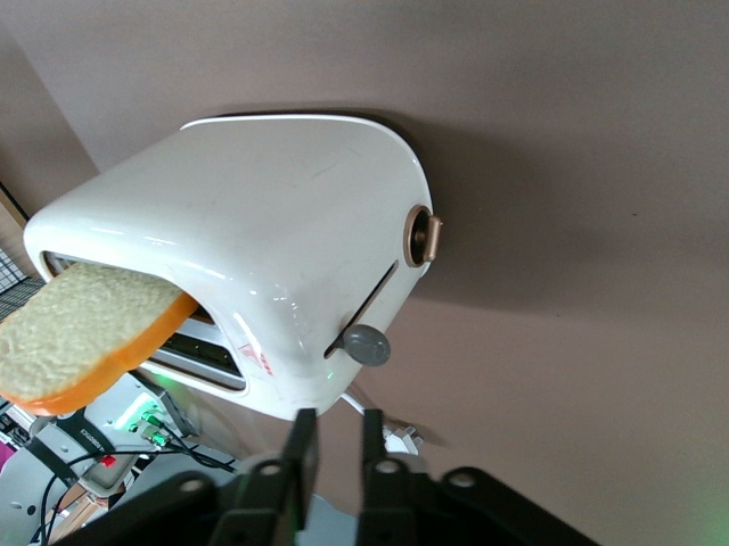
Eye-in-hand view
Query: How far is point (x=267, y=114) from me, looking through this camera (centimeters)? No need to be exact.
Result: 33 centimeters
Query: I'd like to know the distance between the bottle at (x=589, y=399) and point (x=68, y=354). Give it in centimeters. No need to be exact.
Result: I can't find the bottle in this picture.
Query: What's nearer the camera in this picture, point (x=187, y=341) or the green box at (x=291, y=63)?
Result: The camera can't see the green box from here.
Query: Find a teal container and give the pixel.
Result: I can't tell, because I don't see any teal container.
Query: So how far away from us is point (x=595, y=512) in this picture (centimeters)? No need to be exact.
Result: 45 centimeters
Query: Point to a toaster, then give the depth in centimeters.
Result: (x=263, y=251), 19 centimeters
